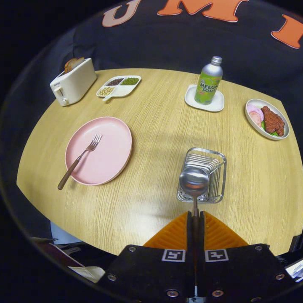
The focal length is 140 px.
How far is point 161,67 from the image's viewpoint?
2.060ft

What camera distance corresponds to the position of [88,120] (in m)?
0.420

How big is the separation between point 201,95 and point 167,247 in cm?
42.6

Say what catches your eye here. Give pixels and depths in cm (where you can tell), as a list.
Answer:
- plate [100,150]: 35.5 cm
- wire cutlery holder [217,176]
- fork [71,169]

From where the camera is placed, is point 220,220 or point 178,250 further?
point 220,220

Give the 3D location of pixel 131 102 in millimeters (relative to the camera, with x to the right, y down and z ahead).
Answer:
(-77, -186, 439)

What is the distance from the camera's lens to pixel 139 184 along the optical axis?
0.308 m

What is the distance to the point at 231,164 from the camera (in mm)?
302

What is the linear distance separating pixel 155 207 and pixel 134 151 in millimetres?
164

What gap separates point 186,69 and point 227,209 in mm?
737

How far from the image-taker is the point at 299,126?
0.483 m

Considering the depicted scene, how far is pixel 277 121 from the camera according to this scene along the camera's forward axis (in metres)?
0.317

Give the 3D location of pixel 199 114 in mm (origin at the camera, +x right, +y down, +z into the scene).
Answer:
(140, -131, 388)

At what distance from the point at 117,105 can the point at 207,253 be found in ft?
1.568

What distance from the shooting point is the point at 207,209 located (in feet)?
0.849

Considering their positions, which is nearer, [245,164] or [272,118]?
[245,164]

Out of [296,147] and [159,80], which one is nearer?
[296,147]

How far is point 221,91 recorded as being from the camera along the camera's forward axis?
44.2 cm
